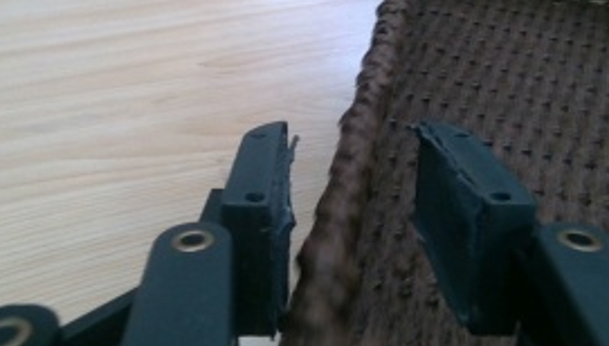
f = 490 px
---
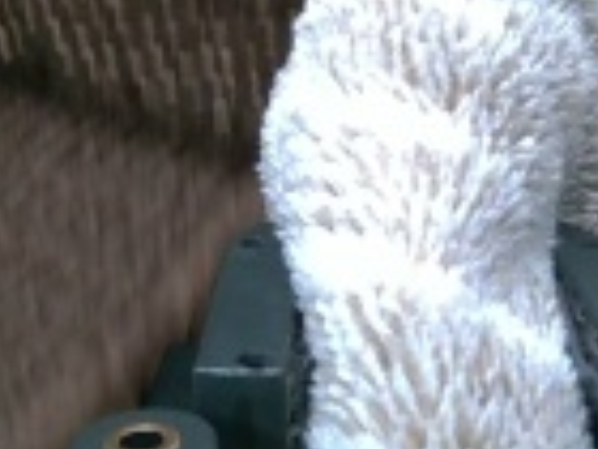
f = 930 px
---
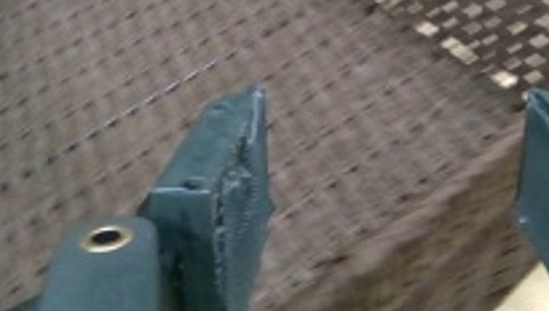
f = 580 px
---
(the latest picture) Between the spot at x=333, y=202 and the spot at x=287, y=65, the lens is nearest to the spot at x=333, y=202.
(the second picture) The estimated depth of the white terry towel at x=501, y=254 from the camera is 3.5 in.
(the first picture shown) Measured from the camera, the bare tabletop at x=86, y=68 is 11.5 in away.
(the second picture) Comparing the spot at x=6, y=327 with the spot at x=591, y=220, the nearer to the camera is the spot at x=591, y=220.
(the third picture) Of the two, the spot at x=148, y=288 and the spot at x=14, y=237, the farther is the spot at x=14, y=237.
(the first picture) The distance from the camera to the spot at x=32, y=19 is 12.5 in.
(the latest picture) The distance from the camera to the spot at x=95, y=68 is 12.7 in.
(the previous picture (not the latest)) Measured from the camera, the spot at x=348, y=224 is 3.5 in away.
